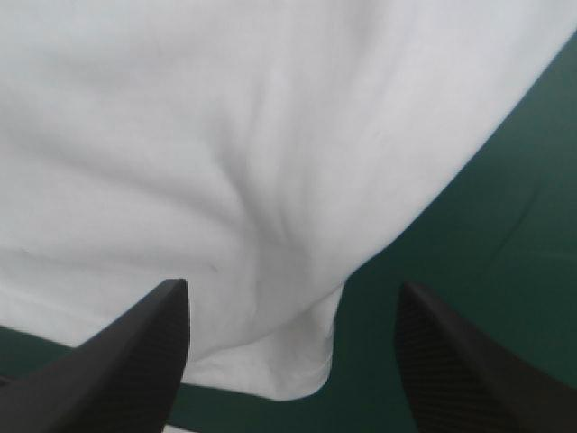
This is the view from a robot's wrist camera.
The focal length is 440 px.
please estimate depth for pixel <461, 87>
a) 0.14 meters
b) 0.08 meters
a)
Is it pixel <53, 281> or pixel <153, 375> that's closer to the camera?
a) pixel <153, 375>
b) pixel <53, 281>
a)
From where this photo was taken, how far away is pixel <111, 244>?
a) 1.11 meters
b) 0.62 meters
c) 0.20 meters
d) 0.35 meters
c)
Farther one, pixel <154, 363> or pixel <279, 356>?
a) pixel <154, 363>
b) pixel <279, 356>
b)
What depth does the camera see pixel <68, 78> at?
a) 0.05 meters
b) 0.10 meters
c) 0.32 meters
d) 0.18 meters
d)
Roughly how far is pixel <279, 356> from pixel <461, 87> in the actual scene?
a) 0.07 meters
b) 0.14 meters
b)
